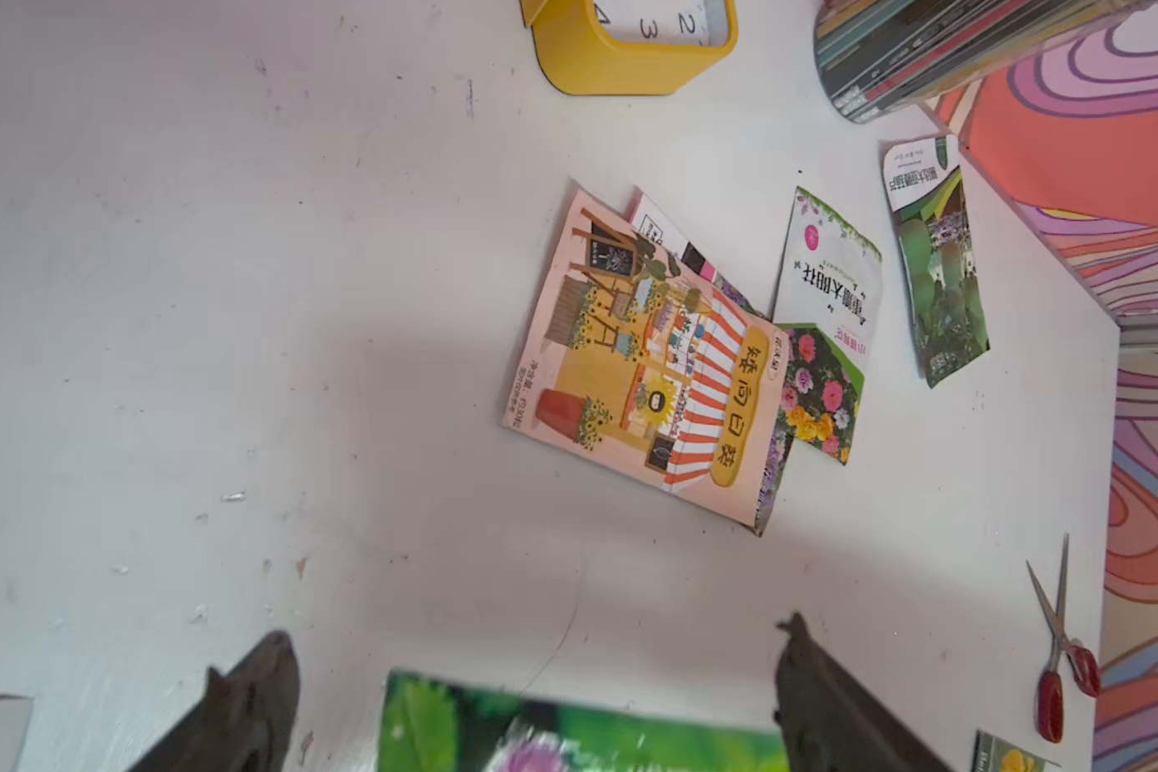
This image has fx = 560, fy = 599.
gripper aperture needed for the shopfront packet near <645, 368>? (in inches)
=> About 4.5 in.
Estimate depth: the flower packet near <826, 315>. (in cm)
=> About 37.6 cm.
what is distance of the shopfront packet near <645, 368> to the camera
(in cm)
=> About 29.4 cm.
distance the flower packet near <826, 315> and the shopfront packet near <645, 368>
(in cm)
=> About 16.4 cm.
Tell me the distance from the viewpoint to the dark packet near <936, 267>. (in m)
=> About 0.441 m.
